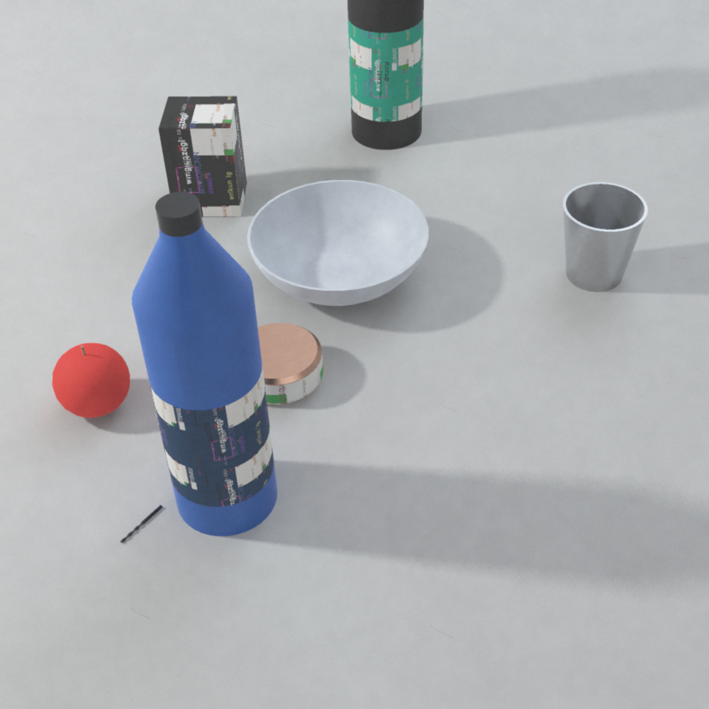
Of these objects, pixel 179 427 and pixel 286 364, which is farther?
pixel 286 364

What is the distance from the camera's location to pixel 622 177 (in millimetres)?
1282

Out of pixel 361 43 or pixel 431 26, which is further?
pixel 431 26

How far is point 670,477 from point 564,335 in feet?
0.647

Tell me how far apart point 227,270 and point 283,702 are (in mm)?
322

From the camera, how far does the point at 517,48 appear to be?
4.960 feet

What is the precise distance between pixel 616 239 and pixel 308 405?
34.5 centimetres

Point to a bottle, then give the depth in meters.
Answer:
[205, 373], 0.788 meters

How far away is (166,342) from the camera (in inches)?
30.27

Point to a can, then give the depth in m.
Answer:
[289,362], 1.021 m

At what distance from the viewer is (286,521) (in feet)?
3.051

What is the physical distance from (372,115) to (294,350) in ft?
1.322

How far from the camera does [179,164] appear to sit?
1199mm

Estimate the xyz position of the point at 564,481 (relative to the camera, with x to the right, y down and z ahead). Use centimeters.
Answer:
(18.3, 11.1, 95.3)

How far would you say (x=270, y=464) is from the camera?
90.7cm

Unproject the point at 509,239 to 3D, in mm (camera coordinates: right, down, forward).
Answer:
(171, -126, 1202)

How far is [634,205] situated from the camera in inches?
43.79

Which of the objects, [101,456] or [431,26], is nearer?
[101,456]

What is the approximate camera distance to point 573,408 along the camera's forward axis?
1016 millimetres
